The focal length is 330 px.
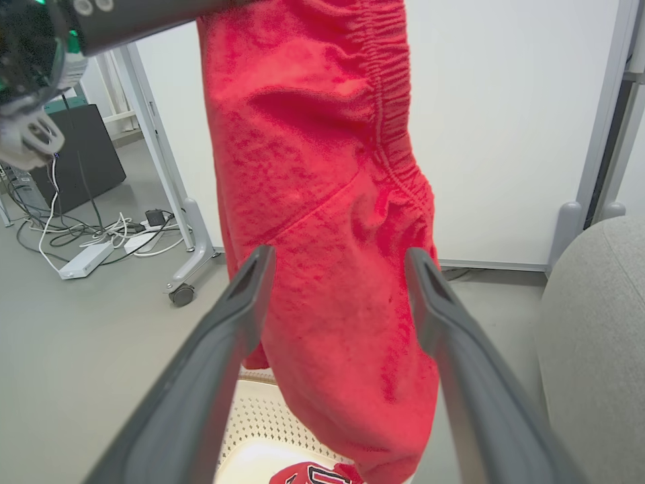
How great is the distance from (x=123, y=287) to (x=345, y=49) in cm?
115.4

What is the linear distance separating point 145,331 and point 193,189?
400 millimetres

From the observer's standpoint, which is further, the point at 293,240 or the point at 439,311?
the point at 293,240

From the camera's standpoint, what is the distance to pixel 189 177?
928 mm

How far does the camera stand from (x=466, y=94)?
1.984ft

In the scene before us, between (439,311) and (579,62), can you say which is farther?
(579,62)

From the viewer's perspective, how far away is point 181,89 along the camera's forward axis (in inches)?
31.07

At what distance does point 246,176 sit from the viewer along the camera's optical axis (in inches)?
5.13

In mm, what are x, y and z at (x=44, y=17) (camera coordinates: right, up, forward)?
(-122, 98, 141)

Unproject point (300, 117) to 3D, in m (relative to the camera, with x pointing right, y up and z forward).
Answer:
(-0.009, 0.048, 0.127)

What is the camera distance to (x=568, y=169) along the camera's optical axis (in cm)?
61.4

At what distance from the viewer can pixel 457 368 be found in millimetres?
67

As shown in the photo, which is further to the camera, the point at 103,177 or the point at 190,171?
the point at 103,177

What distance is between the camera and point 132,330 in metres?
0.877

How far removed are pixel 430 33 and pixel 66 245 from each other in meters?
1.551

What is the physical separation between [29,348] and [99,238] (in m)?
0.608

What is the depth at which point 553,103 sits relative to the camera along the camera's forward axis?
1.853 feet

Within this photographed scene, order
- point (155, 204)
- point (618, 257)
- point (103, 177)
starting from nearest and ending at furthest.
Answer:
point (618, 257) < point (155, 204) < point (103, 177)

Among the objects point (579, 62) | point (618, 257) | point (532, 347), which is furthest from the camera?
point (532, 347)

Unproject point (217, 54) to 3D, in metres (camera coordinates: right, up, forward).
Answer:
(-0.041, 0.072, 0.126)

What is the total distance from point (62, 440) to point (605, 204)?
46.17 inches

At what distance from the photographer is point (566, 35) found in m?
0.508

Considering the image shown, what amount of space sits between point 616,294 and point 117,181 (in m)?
2.412
